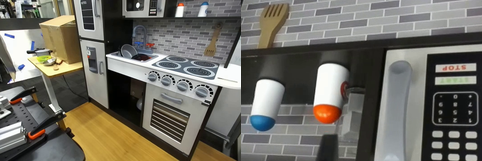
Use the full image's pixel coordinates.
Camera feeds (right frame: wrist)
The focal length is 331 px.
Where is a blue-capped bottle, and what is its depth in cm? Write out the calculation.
Pixel: (267, 99)
Opposite edges: (260, 131), (272, 79)
Size in pixels = sqrt((272 - 260)**2 + (131 - 79)**2) = 53 px
True size ~ 6.1 cm
Distance from the camera = focal length * true size / size in pixels = 331 * 6.1 / 53 = 38.1 cm
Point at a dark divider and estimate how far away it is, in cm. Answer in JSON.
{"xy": [372, 123], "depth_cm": 27.4}
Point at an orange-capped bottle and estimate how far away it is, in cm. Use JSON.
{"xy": [329, 85], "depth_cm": 32.7}
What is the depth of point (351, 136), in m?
0.373
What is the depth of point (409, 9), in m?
0.458
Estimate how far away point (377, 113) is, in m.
0.279
